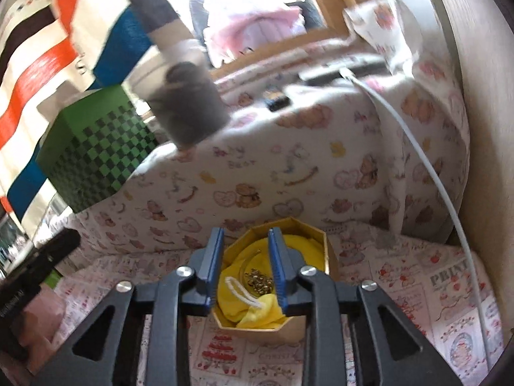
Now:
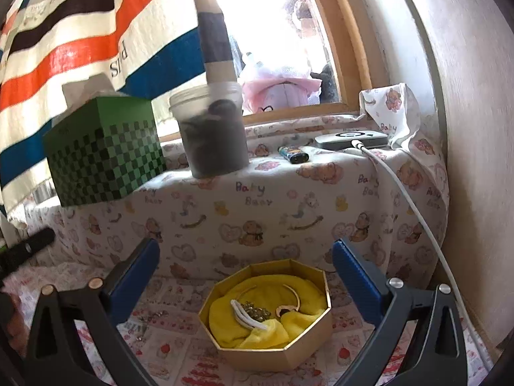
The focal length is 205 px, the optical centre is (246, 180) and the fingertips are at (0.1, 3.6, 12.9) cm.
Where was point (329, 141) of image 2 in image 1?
[315, 76]
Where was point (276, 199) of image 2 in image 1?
[259, 157]
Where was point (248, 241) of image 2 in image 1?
[245, 203]
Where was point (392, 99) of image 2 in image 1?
[383, 16]
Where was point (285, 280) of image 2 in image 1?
[288, 242]
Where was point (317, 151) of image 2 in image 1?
[301, 91]
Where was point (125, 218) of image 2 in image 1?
[129, 206]
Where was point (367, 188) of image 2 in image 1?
[367, 126]
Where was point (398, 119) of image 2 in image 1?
[394, 37]
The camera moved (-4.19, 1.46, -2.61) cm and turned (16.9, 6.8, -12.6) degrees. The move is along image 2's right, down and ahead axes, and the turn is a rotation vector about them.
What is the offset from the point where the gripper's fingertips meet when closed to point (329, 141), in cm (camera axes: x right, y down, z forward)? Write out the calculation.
Match in image 1: (315, 76)
Lens distortion: significant, but it mostly cancels in the depth
With the camera's turn undone = (315, 76) rotated by (-16.9, -6.8, 12.6) degrees = (296, 158)
Shift in x = 296 - 329 = -33 px
Pixels from centre = 296 - 246 = 50 px
Depth = (focal length * move right - pixels from centre * move ahead) / shift = (205 * (-4.19) - 50 * (-2.61)) / (-33) = (-858.95 - (-130.5)) / (-33) = -728.45 / (-33) = 22.1 cm
Right of the camera ~ 9.7 cm
Down from the camera ~ -4.5 cm
From the fingertips = (right, down, depth) - fingertips = (9.7, -4.5, 22.1) - (0.1, 3.6, 12.9) = (9.6, -8.1, 9.2) cm
Between the fingers? no
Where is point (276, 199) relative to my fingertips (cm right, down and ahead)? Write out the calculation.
Match in image 1: (259, 157)
Lens distortion: small
With the camera's turn undone = (259, 157) rotated by (-16.9, -6.8, 12.6) degrees = (233, 218)
Shift in x = 233 - 276 = -43 px
Pixels from centre = 233 - 246 = -13 px
Depth = (focal length * move right - pixels from centre * move ahead) / shift = (205 * (-4.19) - (-13) * (-2.61)) / (-43) = (-858.95 - 33.93) / (-43) = -892.88 / (-43) = 20.8 cm
Right of the camera = (x - centre x) * depth / focal length = (276 - 246) * 20.8 / 205 = 3.0 cm
Down from the camera = (y - centre y) * depth / focal length = (199 - 180) * 20.8 / 205 = 1.9 cm
From the fingertips = (right, down, depth) - fingertips = (3.0, 1.9, 20.8) - (0.1, 3.6, 12.9) = (2.9, -1.7, 7.9) cm
Between the fingers? no
